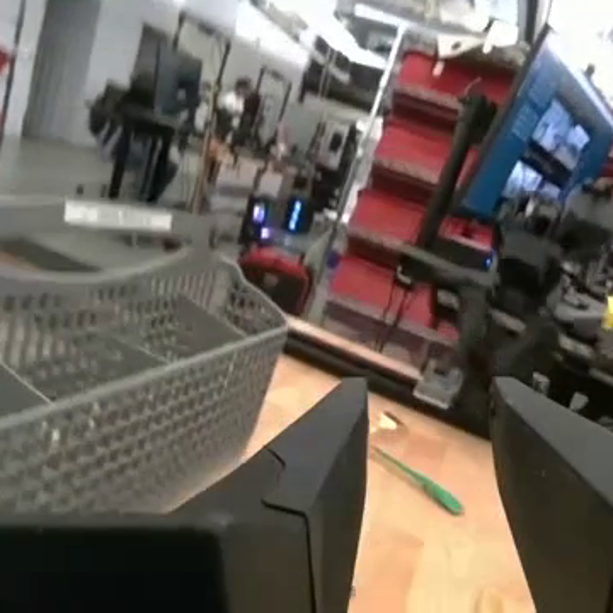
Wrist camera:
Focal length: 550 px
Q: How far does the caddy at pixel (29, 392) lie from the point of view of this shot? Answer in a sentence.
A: The depth is 273mm.
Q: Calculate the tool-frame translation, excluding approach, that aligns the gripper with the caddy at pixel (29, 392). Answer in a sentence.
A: It's 182mm left and 75mm down in the gripper's frame.
